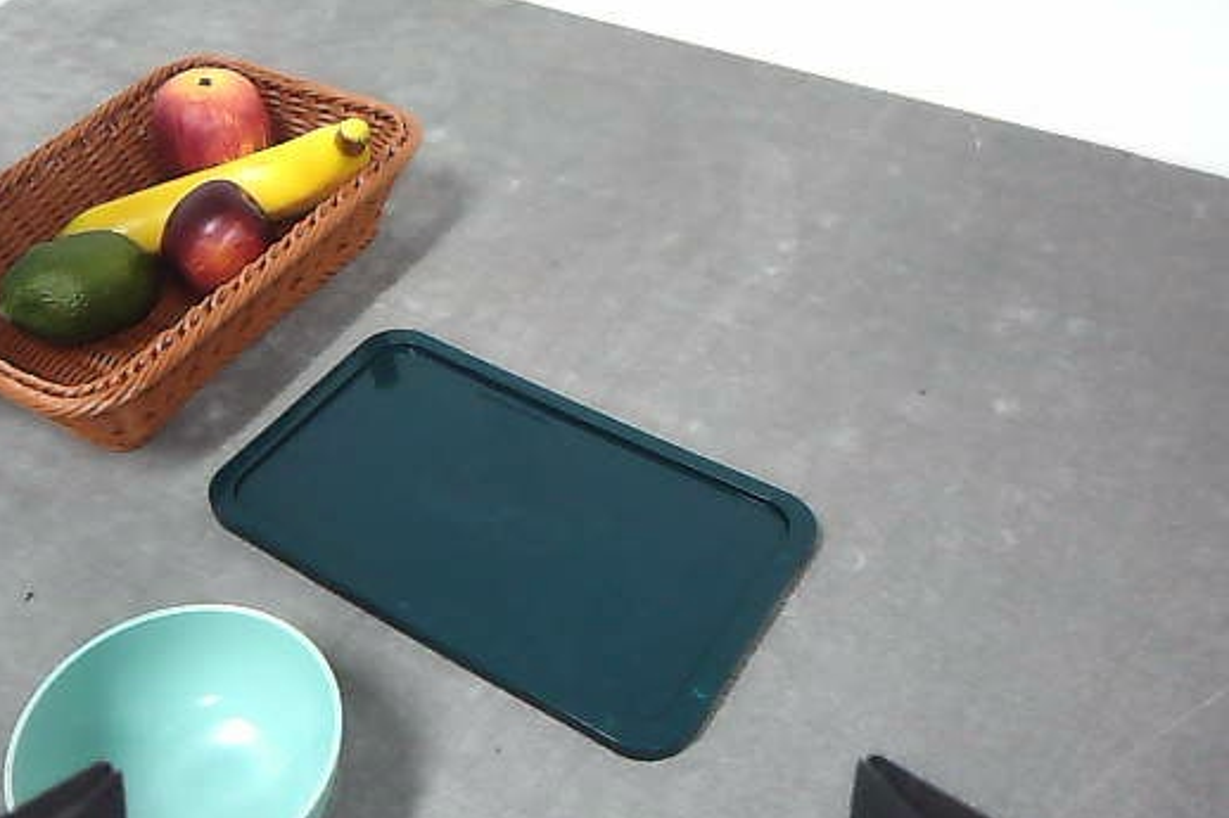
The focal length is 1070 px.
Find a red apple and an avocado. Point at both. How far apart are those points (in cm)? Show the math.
Red apple: at (207, 112), depth ≈ 65.6 cm
Avocado: at (77, 280), depth ≈ 57.8 cm
Difference in the image plane ≈ 13.1 cm
Depth difference = 65.6 - 57.8 = 7.8 cm
Distance = √(difference in the image plane² + depth difference²) = √(13.1² + 7.8²) = 15.2 cm
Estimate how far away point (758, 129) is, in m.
0.734
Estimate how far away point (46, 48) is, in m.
0.841
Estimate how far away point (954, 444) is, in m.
0.543
